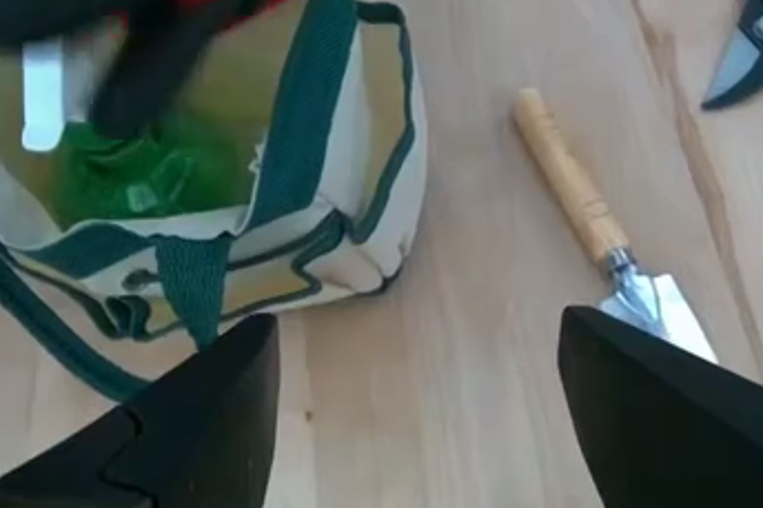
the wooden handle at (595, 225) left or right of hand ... right
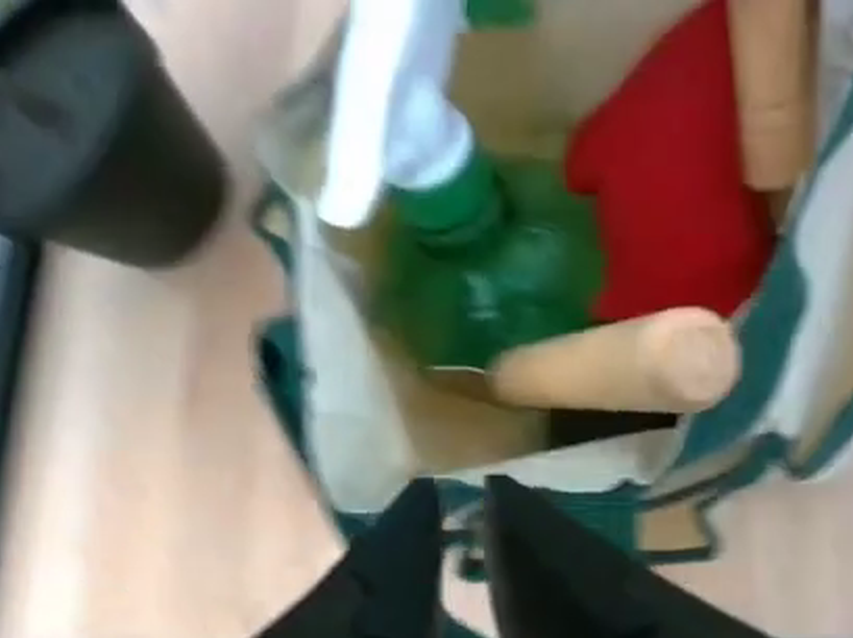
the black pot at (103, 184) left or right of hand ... left
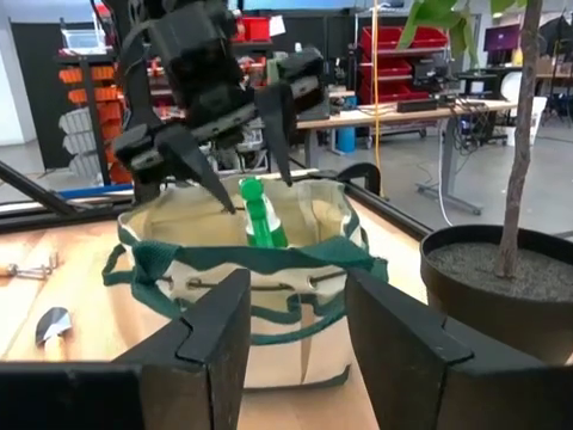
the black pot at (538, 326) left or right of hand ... right
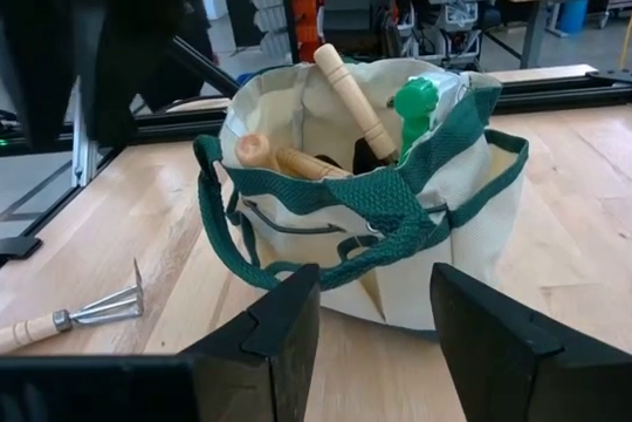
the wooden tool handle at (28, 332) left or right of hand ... left
